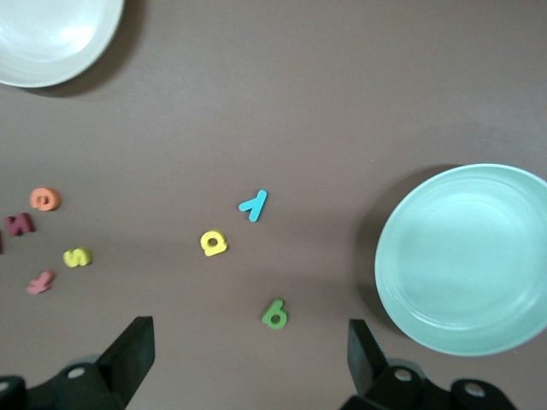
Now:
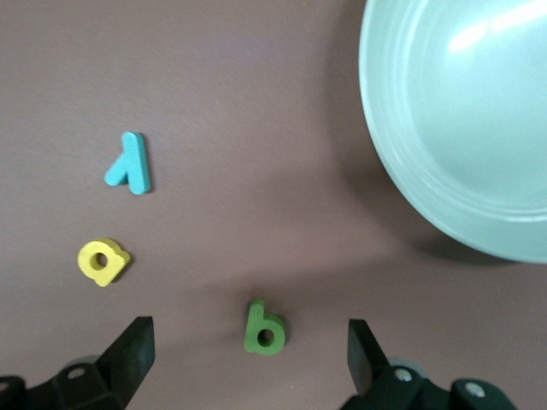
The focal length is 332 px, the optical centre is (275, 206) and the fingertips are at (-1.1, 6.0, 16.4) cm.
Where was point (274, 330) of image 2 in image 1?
[281, 316]
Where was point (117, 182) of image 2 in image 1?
[244, 210]
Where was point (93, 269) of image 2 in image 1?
[207, 245]
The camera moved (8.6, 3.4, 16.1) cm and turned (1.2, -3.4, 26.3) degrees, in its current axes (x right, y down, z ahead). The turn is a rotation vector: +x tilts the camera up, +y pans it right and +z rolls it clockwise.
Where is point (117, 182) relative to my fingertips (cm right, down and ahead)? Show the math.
Match in image 1: (244, 210)
Lens distortion: small
Without the rotation = (244, 210) rotated by (-1.2, 3.4, -26.3) degrees = (270, 226)
Shift in x = 270 - 117 = 153 px
Pixels from centre = 270 - 275 = -5 px
Depth = (focal length * move right - pixels from centre * move ahead) / shift = (332 * 8.6 - (-5) * 16.1) / 153 = (2855.2 - (-80.5)) / 153 = 2935.7 / 153 = 19.2 cm
Right of the camera = (x - centre x) * depth / focal length = (117 - 275) * 19.2 / 332 = -9.1 cm
Down from the camera = (y - centre y) * depth / focal length = (182 - 206) * 19.2 / 332 = -1.4 cm
Offset = (right, down, depth) - fingertips = (-9.1, -1.4, 19.2) - (-1.1, 6.0, 16.4) = (-8.0, -7.4, 2.8) cm
Between the fingers? no
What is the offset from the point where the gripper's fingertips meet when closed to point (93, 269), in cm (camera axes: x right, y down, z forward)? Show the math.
Match in image 1: (207, 245)
Lens distortion: small
Without the rotation = (207, 245) rotated by (-1.2, 3.4, -26.3) degrees = (252, 273)
Shift in x = 252 - 93 = 159 px
Pixels from centre = 252 - 275 = -23 px
Depth = (focal length * move right - pixels from centre * move ahead) / shift = (332 * 8.6 - (-23) * 16.1) / 159 = (2855.2 - (-370.3)) / 159 = 3225.5 / 159 = 20.3 cm
Right of the camera: about -11.3 cm
Down from the camera: about 3.9 cm
Offset = (right, down, depth) - fingertips = (-11.3, 3.9, 20.3) - (-1.1, 6.0, 16.4) = (-10.2, -2.1, 3.9) cm
Between the fingers? no
